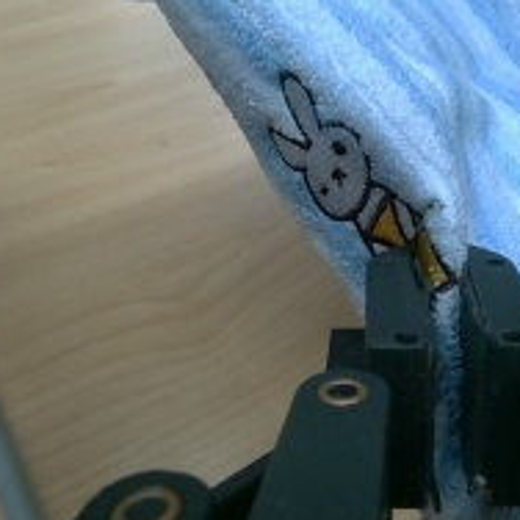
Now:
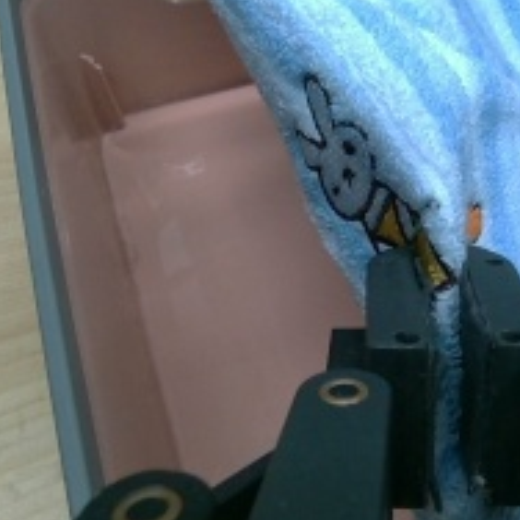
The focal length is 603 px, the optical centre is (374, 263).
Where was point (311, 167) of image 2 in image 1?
moved
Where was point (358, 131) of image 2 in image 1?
moved
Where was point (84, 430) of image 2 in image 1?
out of view
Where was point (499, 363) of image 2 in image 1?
on the gripper
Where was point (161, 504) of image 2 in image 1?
on the gripper
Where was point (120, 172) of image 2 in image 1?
out of view
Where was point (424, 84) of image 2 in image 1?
moved
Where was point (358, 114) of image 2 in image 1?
moved
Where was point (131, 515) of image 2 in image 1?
on the gripper
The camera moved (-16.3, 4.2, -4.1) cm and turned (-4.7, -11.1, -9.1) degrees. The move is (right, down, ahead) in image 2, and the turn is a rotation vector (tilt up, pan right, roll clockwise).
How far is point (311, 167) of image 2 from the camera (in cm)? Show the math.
Same point in image 1: it moved, so can't triangulate
Depth ≈ 11.8 cm
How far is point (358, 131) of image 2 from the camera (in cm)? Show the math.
Same point in image 1: it moved, so can't triangulate
Depth ≈ 10.3 cm
